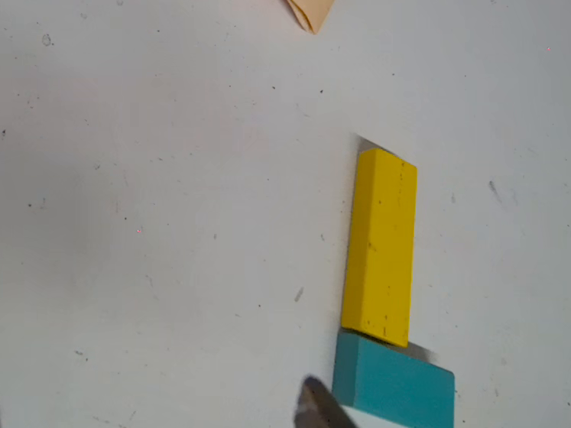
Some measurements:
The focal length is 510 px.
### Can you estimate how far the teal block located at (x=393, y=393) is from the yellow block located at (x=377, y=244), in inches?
2.5

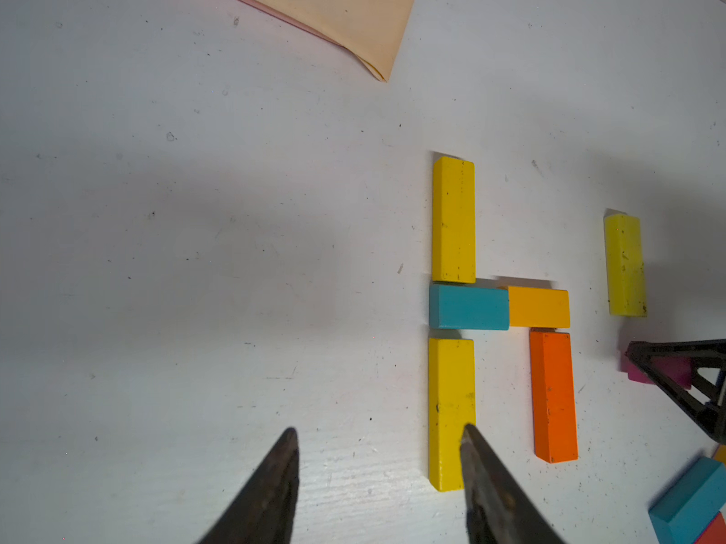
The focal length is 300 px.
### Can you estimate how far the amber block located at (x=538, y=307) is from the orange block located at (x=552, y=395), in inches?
2.5

